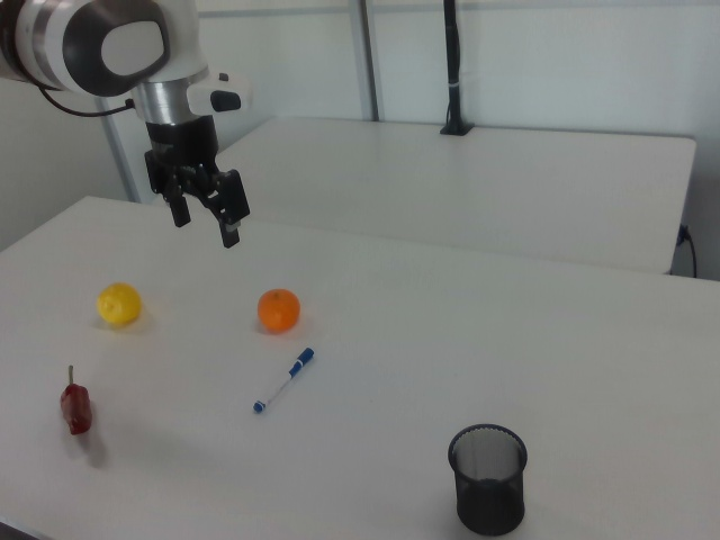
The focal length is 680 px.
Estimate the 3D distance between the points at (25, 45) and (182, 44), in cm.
15.0
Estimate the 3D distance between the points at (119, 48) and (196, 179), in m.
0.203
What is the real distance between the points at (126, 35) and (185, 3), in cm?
9.0
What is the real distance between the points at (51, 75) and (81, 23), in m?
0.067
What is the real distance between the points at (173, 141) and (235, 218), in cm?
11.2
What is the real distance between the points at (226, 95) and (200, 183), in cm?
11.7
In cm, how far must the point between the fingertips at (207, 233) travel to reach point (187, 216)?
4.5
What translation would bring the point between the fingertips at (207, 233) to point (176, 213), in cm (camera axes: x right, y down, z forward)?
-4.2, -2.7, 0.5
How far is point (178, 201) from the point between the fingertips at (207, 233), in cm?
5.6
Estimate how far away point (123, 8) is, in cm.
63.8
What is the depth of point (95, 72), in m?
0.631
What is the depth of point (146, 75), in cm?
68.1
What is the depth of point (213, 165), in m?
0.803
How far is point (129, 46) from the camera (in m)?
0.644
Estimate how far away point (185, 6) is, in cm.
69.9
